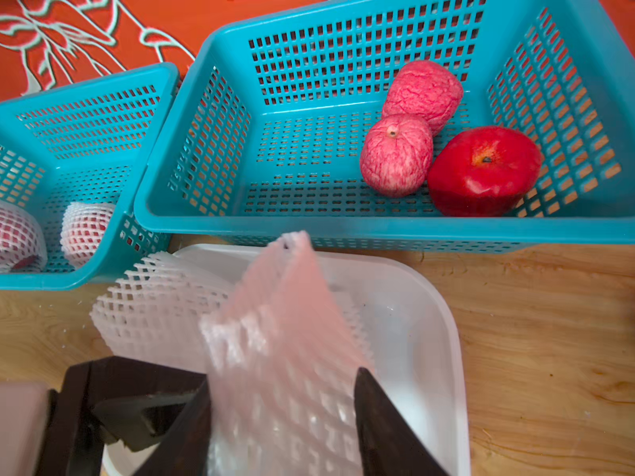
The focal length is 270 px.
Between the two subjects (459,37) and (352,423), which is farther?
(459,37)

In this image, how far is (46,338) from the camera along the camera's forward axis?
293 mm

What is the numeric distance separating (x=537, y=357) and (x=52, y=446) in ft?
0.95

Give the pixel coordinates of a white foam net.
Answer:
[281, 330]

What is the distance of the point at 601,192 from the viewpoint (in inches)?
7.29

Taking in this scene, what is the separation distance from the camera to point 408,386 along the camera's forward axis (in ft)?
0.72

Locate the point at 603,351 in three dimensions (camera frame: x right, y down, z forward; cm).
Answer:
(20.4, 7.6, 21.7)

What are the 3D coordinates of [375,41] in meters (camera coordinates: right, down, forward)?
(0.063, -0.205, 0.302)

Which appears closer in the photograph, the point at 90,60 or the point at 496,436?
the point at 496,436

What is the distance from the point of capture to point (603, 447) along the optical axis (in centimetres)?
19.6

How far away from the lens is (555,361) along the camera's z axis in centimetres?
21.8

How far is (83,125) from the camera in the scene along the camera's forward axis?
1.186ft

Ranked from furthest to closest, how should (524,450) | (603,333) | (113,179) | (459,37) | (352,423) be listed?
(113,179)
(459,37)
(603,333)
(524,450)
(352,423)

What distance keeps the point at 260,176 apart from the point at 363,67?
0.17m

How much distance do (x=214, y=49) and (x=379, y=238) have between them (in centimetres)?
29.9

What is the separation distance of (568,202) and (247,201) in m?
0.29

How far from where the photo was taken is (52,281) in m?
0.19

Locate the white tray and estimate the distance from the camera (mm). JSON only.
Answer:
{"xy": [433, 296], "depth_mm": 185}

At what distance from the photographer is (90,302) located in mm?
304
